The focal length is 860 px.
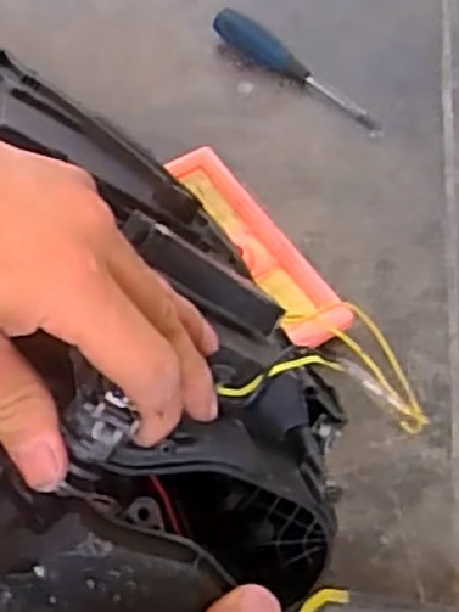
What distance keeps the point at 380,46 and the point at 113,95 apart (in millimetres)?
246

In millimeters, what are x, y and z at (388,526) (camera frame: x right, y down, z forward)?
(96, 134, 564)

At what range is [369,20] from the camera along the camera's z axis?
799mm

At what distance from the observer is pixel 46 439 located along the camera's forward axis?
0.289 metres

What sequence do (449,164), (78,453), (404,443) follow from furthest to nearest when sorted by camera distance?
(449,164)
(404,443)
(78,453)

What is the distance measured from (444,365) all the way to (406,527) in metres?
0.118

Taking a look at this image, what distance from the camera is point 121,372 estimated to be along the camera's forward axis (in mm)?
283

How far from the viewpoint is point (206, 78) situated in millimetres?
767

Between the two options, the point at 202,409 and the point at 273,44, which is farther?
the point at 273,44

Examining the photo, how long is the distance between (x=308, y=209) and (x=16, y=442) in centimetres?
43.2

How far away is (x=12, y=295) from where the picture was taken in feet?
0.853

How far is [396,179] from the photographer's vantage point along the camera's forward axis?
70.3 cm

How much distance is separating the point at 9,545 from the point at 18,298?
0.090 m

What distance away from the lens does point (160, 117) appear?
74.8cm

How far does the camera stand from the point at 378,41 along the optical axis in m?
0.786

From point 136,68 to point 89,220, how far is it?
0.534m

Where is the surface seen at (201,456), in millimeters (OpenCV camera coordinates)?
(-12, 59, 351)

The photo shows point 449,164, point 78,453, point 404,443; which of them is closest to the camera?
point 78,453

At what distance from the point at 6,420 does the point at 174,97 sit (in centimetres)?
52.3

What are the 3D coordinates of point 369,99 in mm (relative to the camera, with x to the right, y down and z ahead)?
(120, -180, 749)

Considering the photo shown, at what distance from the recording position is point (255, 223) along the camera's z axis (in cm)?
64.6

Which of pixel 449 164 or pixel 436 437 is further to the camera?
pixel 449 164
